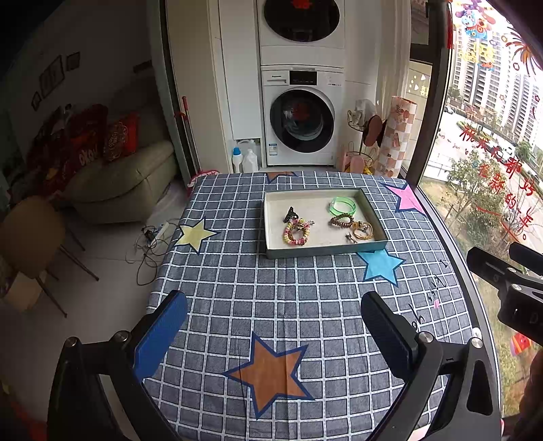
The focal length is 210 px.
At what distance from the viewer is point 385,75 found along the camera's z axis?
3.334ft

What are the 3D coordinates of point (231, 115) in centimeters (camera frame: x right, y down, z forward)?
(-32.9, -90.1, 142.0)

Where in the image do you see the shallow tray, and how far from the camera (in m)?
(370, 212), 0.531 m

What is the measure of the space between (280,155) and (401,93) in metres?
1.099

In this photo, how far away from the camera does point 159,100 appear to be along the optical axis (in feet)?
3.829

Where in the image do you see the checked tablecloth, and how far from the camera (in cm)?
(278, 299), 40.2 cm

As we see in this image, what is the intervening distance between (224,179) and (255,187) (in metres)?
0.125

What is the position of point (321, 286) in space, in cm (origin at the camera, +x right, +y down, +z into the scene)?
(9.9, 11.3, 41.6)

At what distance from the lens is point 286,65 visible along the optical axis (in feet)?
3.625

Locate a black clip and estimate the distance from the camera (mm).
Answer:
(290,214), 530 mm

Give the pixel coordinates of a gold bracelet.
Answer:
(363, 231)

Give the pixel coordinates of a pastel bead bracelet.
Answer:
(296, 234)

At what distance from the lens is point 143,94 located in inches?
46.82

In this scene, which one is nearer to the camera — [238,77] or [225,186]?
[225,186]

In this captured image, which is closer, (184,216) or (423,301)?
(423,301)

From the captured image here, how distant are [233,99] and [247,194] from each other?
3.719ft

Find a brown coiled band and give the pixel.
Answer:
(341,221)

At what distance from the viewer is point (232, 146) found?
60.12 inches

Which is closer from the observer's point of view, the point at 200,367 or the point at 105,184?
the point at 200,367

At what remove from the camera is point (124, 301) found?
3.151 ft

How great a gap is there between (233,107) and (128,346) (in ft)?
5.457

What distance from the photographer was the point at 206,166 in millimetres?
1363

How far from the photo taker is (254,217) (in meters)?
0.561
